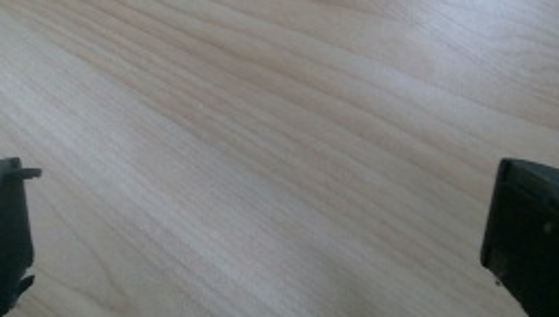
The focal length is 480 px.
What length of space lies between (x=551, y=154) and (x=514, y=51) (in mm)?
42

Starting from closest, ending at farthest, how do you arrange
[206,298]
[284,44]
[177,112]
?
[206,298] → [177,112] → [284,44]

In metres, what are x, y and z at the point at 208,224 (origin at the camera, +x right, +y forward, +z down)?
(-0.019, 0.124, 0.017)

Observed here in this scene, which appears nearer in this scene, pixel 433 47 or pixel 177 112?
pixel 177 112

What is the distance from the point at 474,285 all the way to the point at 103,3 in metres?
0.140

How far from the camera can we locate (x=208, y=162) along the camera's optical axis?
5.23 inches

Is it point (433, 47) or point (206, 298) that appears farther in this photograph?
point (433, 47)

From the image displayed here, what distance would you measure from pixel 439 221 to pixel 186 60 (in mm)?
89

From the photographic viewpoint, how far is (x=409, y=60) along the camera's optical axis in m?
0.168

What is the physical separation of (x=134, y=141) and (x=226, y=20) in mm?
55

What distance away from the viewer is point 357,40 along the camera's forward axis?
16.7 centimetres

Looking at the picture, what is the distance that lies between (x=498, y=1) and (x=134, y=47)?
14.1 cm

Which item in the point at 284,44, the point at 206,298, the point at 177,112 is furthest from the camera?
the point at 284,44

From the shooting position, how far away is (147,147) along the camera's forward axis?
130 mm

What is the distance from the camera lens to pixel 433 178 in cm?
14.8

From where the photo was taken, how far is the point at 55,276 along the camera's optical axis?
10.9cm

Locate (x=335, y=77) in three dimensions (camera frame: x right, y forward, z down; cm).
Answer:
(1.8, 15.7, -2.6)

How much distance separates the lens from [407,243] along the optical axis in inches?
5.34

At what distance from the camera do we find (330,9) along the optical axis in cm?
17.2

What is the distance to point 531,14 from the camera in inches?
7.62

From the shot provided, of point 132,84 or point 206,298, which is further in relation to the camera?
point 132,84

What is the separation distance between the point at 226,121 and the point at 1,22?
0.078 m

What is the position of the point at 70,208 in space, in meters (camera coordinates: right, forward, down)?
(-0.054, 0.117, 0.013)
